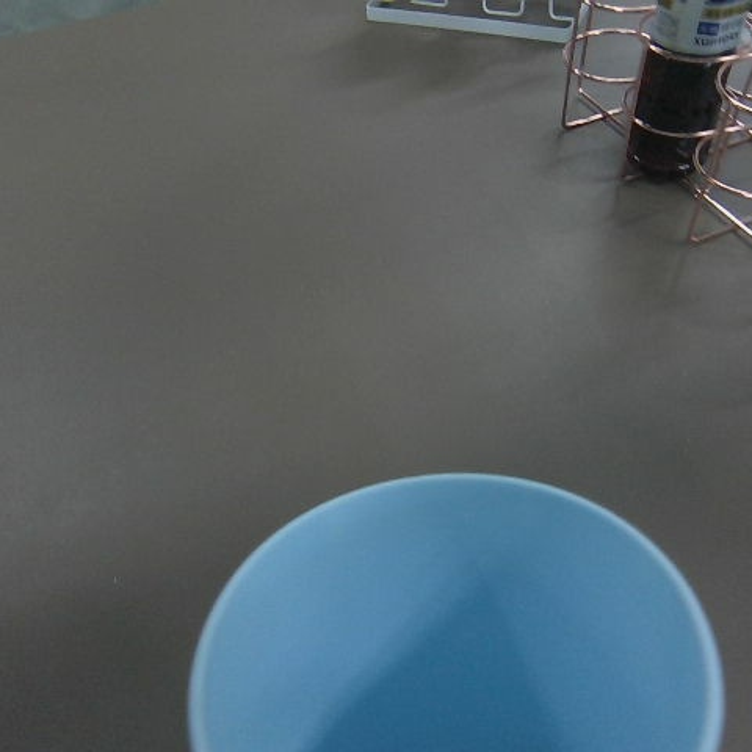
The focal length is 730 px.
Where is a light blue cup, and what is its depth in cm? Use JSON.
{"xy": [434, 611], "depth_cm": 15.8}
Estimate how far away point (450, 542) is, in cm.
15.4
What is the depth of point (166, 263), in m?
0.563
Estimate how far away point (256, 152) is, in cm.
65.0
